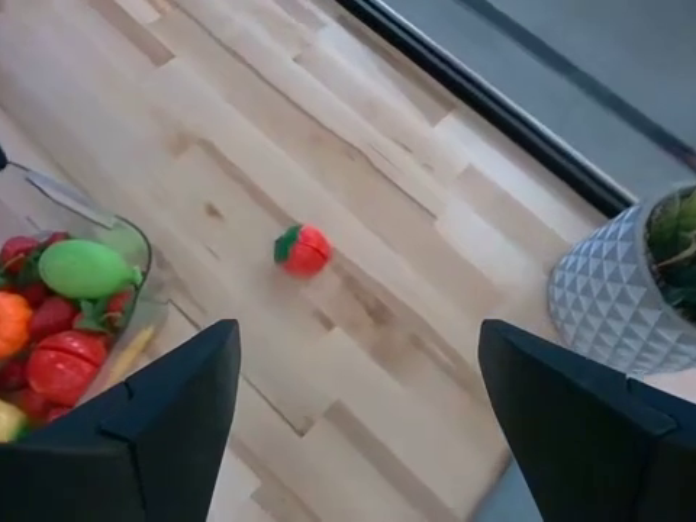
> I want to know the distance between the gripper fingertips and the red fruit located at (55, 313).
13.4 inches away.
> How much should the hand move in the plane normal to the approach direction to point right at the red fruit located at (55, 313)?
The gripper should go 8.8 inches left and 4.4 inches down.
